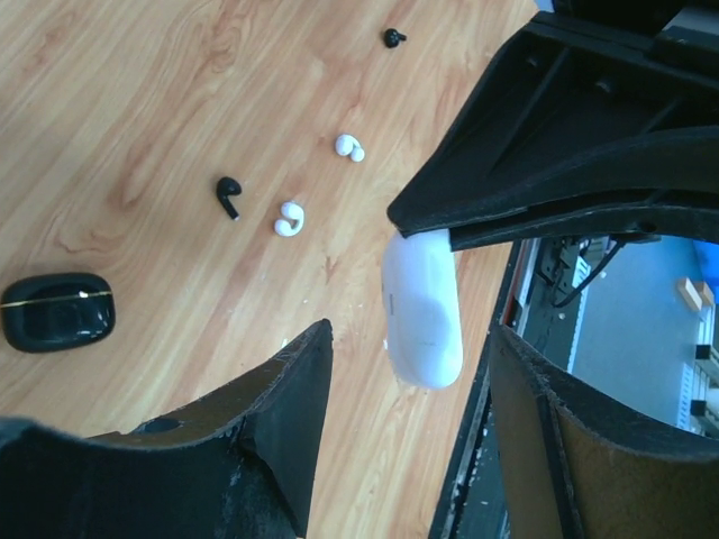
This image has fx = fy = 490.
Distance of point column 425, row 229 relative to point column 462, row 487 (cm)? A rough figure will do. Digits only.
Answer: 40
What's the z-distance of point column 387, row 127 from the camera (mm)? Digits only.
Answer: 477
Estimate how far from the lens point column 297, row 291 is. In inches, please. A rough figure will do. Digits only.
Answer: 16
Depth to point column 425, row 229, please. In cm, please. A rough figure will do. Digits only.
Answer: 17
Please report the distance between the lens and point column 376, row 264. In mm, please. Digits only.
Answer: 451
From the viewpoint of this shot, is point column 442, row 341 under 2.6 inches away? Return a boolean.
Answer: false
